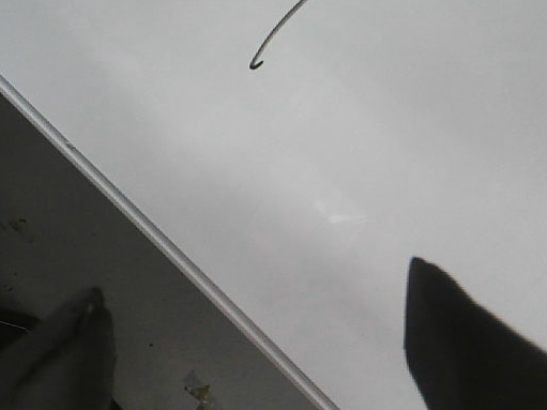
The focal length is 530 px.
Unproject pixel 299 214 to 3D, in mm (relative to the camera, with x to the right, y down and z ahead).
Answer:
(19, 7, 391)

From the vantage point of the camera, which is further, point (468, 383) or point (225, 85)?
point (225, 85)

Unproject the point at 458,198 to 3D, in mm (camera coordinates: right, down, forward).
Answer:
(111, -4, 324)

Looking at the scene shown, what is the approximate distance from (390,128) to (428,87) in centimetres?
3.5

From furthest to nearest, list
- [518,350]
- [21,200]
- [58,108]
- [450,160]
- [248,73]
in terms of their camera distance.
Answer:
[21,200]
[58,108]
[248,73]
[450,160]
[518,350]

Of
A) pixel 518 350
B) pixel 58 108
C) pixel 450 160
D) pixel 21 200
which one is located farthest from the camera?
pixel 21 200

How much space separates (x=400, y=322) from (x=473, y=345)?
31.0cm

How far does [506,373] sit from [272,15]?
0.30 m

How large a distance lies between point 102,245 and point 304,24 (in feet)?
3.11

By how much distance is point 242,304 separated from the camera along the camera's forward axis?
18.34 inches

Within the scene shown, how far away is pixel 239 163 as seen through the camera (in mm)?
403

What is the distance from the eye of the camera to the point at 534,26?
269mm

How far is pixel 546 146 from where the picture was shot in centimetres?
28.8

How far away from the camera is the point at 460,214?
0.33m

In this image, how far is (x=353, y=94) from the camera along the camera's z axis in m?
0.33

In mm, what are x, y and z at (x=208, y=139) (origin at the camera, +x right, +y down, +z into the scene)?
(-51, -51, 410)

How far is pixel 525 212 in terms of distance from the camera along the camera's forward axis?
12.11 inches

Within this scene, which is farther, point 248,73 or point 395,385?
point 395,385

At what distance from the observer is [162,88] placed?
413mm

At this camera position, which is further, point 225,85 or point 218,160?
point 218,160

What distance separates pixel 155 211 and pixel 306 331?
170mm

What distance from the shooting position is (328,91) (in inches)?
13.39

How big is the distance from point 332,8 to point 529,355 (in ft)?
0.90
